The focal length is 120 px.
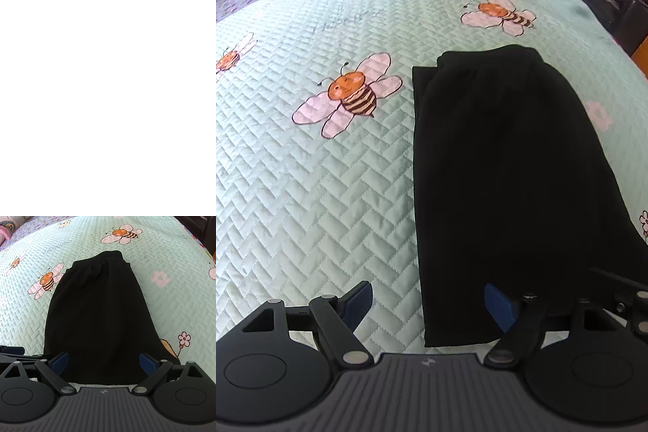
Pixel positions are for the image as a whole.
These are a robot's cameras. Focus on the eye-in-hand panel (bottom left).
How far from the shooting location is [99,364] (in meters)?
0.20

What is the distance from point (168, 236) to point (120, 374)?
0.46m

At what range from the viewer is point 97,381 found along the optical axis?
200mm

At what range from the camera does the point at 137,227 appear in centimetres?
37.3

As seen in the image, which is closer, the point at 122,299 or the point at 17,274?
the point at 122,299

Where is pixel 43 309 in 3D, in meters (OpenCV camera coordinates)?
(-0.163, -0.037, 0.285)

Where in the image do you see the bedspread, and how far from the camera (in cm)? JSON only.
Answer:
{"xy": [178, 302], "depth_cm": 23.4}

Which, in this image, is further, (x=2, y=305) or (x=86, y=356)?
(x=2, y=305)

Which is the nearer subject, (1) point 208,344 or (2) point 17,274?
(1) point 208,344

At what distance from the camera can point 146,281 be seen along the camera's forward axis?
10.50 inches

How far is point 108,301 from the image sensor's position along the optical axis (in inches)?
8.95

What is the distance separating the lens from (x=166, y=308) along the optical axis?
234 mm

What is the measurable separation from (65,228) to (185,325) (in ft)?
2.25

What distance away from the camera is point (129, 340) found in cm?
20.4

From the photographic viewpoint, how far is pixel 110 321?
216mm

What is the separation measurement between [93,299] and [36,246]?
1.746ft

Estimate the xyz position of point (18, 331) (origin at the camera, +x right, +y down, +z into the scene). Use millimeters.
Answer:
(-246, 19, 276)

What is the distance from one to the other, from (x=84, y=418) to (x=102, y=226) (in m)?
0.60
